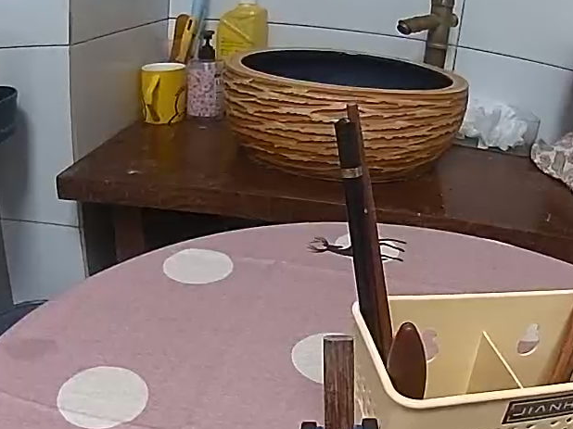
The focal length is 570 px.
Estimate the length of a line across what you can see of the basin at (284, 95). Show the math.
Real size ≈ 33.2 cm
Opposite edges: (226, 101), (456, 130)
Size in pixels = √((456 − 226)² + (130 − 101)²) = 232 px
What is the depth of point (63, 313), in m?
0.47
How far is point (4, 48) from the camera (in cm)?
69.9
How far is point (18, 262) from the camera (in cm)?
89.8
